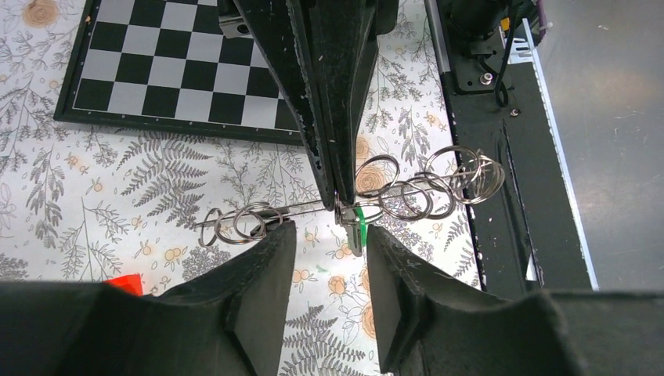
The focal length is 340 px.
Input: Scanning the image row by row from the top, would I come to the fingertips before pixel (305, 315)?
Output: Yes.
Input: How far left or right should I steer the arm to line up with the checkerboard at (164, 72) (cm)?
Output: 18.4 centimetres left.
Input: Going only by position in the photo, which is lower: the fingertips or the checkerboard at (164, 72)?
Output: The fingertips.
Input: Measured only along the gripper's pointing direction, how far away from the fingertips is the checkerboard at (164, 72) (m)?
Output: 0.255 metres.
